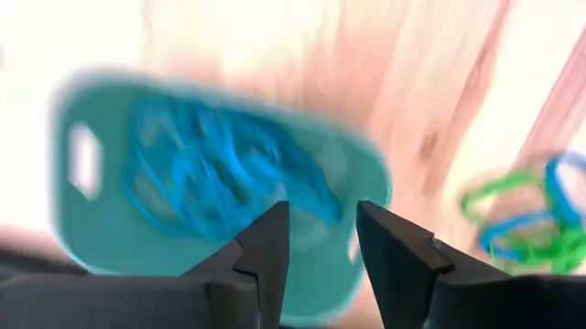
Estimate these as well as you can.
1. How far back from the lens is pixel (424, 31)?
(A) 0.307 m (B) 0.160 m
B
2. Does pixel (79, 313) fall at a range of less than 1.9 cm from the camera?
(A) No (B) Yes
A
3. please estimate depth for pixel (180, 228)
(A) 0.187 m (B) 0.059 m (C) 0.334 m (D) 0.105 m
A
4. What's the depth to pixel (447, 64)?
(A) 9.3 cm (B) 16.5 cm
B
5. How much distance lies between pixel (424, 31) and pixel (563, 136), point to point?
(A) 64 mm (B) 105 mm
B
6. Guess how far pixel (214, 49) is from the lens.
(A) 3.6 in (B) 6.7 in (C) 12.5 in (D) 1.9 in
B
